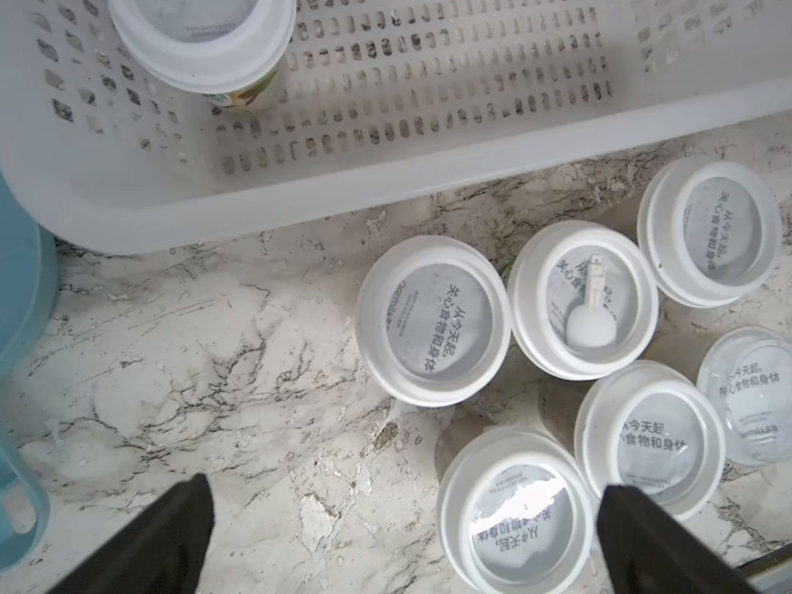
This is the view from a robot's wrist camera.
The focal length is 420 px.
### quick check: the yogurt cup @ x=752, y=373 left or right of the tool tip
The answer is right.

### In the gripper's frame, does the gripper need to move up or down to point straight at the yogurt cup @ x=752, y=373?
You'd move down.

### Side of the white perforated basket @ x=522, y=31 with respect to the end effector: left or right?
Right, judging by the image.

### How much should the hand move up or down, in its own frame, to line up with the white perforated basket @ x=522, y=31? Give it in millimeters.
You'd move 95 mm up.

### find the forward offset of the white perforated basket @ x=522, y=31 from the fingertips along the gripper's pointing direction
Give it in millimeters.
Close to 241 mm.

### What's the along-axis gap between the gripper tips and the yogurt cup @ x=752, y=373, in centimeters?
Roughly 11.1 cm ahead of the tips.

